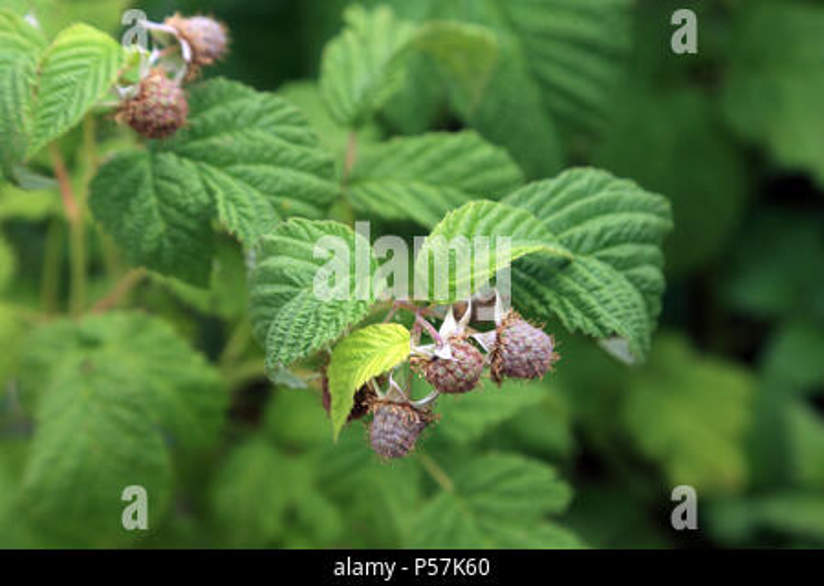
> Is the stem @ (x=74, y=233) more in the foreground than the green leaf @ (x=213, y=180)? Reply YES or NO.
NO.
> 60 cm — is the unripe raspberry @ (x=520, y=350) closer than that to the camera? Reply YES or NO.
YES.
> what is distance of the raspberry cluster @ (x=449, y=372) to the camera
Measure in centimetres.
It's roughly 25.5 cm from the lens.
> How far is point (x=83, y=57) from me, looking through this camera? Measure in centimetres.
Approximately 27.4 cm.
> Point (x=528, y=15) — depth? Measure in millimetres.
The depth is 403 mm.
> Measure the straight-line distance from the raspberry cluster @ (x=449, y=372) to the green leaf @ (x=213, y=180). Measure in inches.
About 2.8 in, straight-line.
